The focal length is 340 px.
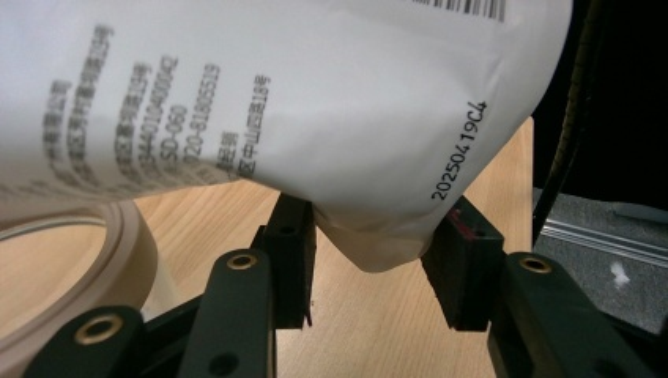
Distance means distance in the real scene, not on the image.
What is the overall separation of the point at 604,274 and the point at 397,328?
1017mm

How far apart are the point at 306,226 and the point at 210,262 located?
0.149m

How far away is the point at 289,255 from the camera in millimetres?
73

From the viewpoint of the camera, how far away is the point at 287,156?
0.242ft

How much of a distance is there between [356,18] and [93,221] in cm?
10.4

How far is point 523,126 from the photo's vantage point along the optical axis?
1.126 feet

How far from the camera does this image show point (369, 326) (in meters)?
0.172

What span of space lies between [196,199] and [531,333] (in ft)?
0.814

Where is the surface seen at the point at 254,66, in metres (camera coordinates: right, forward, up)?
(-0.017, 0.072, 0.026)

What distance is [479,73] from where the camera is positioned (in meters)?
0.061

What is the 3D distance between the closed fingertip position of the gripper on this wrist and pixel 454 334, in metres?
0.098

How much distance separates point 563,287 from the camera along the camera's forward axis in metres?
0.062

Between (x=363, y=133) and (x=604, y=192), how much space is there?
1.242 metres

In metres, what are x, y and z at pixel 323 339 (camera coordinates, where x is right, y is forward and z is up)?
(-0.004, 0.167, -0.074)

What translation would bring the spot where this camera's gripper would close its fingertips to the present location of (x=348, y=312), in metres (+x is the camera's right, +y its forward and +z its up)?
(-0.002, 0.066, -0.059)

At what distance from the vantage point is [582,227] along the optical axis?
103.9cm

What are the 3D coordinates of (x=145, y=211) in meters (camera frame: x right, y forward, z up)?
(-0.138, 0.250, -0.017)

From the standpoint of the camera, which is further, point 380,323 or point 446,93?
point 380,323

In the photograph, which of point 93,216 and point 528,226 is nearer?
point 93,216

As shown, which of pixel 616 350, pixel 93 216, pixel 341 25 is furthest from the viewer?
pixel 93 216

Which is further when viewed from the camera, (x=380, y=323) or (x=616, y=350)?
(x=380, y=323)

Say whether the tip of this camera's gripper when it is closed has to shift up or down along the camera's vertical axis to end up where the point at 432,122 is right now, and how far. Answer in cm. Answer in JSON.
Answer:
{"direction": "up", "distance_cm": 1.9}

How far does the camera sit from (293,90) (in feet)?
0.238

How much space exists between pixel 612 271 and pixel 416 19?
3.775 feet

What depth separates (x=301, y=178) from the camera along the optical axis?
2.90 inches

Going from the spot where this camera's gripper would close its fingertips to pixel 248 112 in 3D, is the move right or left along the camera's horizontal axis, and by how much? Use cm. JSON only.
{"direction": "left", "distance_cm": 2.9}

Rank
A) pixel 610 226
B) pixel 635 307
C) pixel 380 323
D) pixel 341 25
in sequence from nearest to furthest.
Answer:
pixel 341 25 < pixel 380 323 < pixel 635 307 < pixel 610 226
